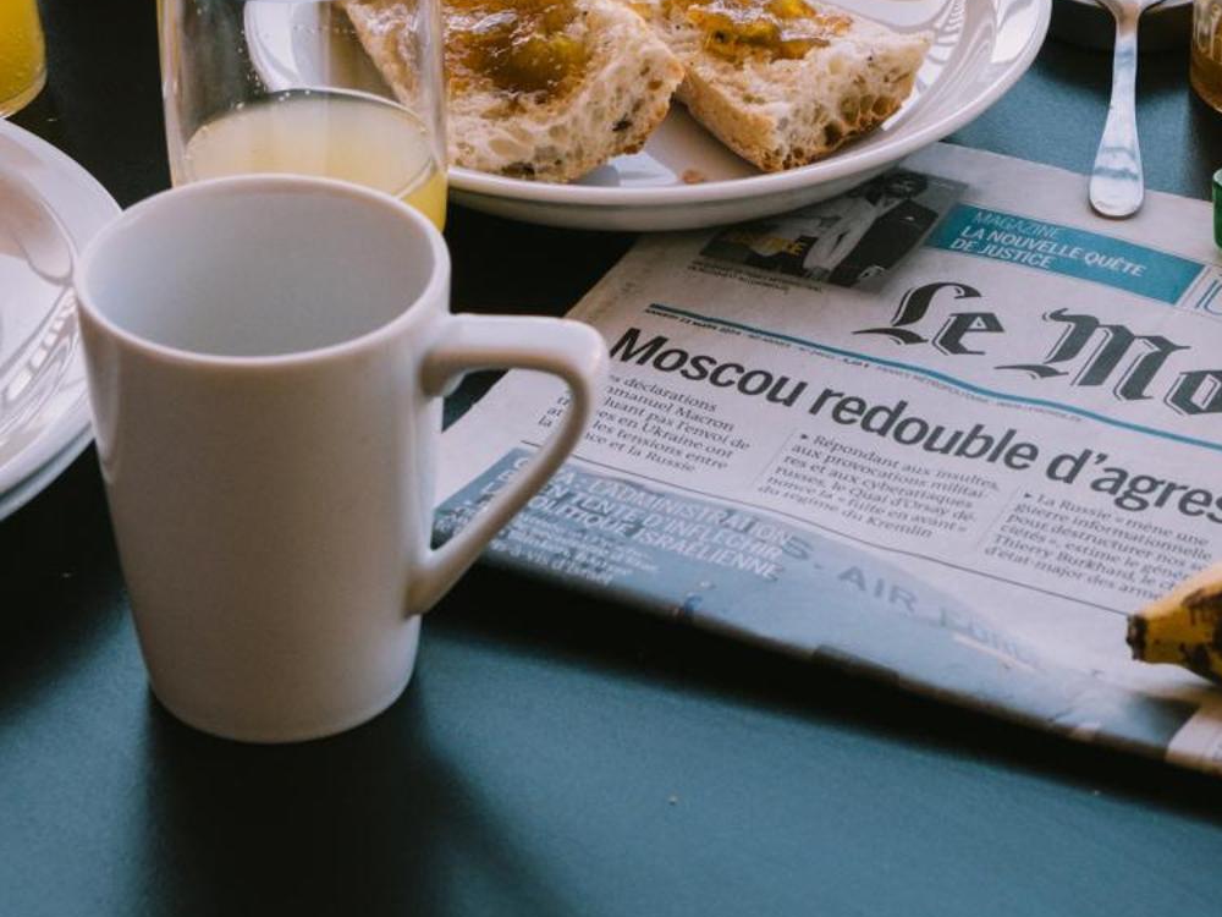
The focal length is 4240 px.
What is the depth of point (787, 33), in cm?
108.7
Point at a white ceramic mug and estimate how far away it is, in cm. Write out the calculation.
Pixel: (292, 441)
Edge pixels: (282, 740), (292, 177)
Apparent span = √((292 - 282)² + (740 - 177)²) = 563 px
Actual span ≈ 11.7 cm
Distance from the camera = focal length × actual span / apparent span = 4240 × 11.7 / 563 = 88.1 cm
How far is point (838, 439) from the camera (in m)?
0.979
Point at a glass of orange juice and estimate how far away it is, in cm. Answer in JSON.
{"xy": [304, 33], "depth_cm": 96.7}
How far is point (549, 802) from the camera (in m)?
0.890
